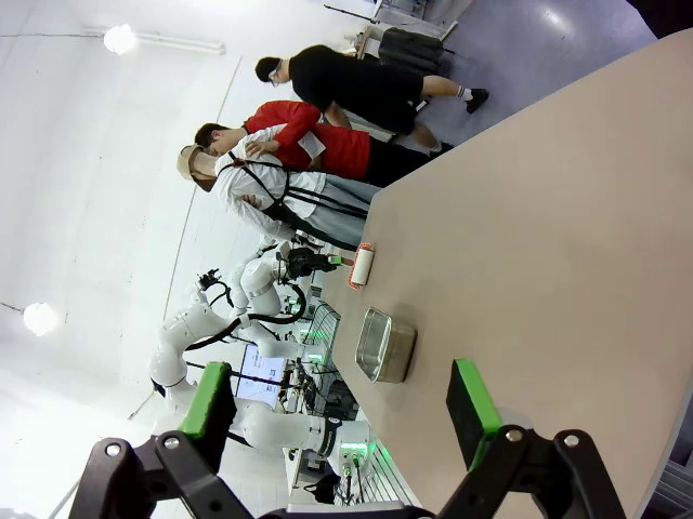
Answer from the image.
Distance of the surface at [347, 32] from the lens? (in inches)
About 159.6 in.
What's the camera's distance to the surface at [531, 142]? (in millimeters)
The surface at [531, 142] sits about 477 mm away.
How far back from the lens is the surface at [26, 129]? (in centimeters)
About 356.1 cm.
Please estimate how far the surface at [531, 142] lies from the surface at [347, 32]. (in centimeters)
The distance is about 441.2 cm.
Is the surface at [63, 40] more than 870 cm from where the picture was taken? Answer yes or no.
No
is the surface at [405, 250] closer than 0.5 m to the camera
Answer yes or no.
No
